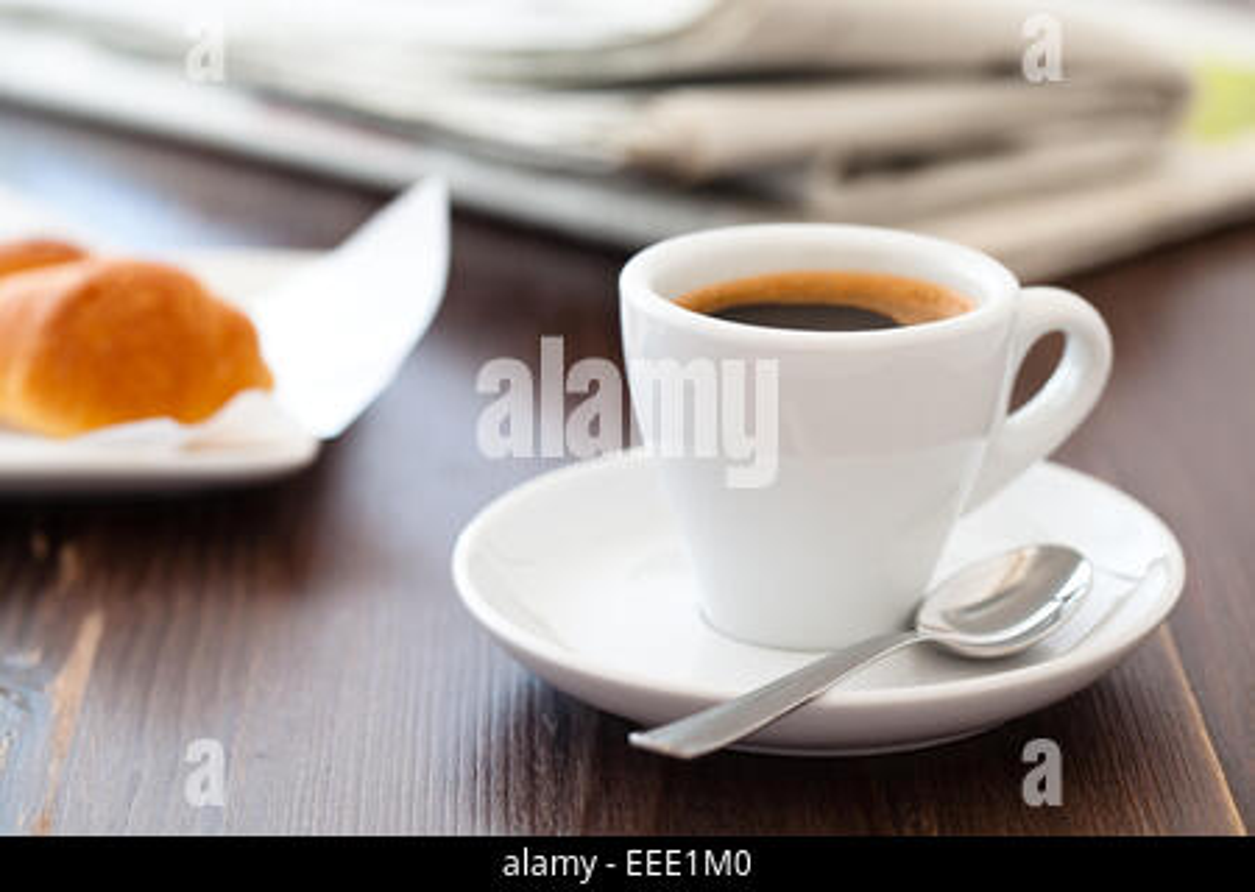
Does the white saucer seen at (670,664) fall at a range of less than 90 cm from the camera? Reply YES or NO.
YES.
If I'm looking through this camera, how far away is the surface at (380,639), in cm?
It's 46.1 cm away.
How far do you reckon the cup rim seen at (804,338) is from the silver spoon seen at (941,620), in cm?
Estimated: 5.9 cm.
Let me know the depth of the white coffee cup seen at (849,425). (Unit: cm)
About 41.8 cm from the camera.
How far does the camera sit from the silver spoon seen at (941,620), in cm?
Around 43.9 cm.
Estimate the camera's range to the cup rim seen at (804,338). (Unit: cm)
I'd estimate 41.0 cm.
